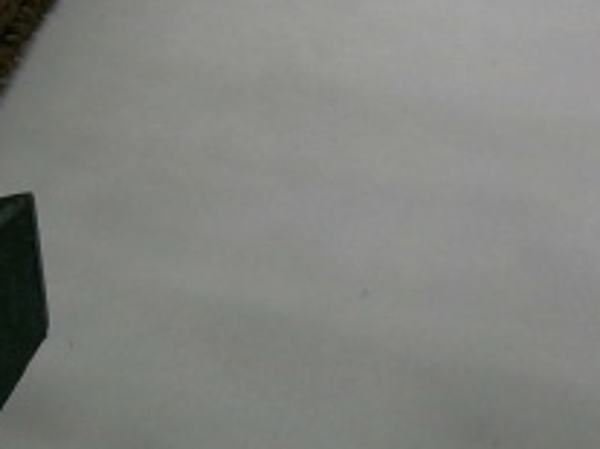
[request] Please report the distance between the lens and the spot at pixel [421, 99].
[reply] 158 mm
[request] distance camera the spot at pixel [462, 120]
[reply] 155 mm
[request] Which one's nearer, the spot at pixel [117, 291] or the spot at pixel [386, 18]?
[reply] The spot at pixel [117, 291]
[request] Work out how far the spot at pixel [244, 267] is from the camera's viewpoint.
[reply] 130 mm
[request] Camera-to-spot at pixel [114, 88] range?
[reply] 154 mm
